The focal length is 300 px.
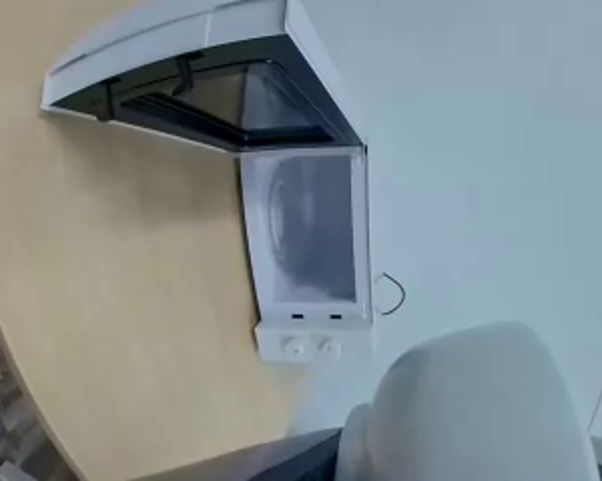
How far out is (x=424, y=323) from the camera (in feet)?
3.582

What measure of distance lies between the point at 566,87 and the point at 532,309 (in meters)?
0.875

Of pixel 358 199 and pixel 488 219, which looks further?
pixel 488 219

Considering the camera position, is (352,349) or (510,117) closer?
(352,349)

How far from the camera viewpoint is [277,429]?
0.660 metres

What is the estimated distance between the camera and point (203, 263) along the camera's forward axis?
48.7cm

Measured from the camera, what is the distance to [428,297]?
41.82 inches

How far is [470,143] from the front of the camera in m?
0.887

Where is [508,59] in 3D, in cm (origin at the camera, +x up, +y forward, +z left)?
(64.2, 77.8, -62.2)

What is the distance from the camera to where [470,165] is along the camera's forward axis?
0.903m

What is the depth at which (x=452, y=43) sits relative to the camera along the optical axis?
2.738 ft

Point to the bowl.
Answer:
[472, 459]

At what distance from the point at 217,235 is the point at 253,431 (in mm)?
382

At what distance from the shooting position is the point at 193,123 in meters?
0.377

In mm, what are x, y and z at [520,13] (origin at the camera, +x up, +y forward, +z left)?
(816, 723, -642)

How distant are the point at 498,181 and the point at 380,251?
496mm

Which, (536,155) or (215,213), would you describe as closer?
(215,213)

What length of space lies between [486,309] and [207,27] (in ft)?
3.897
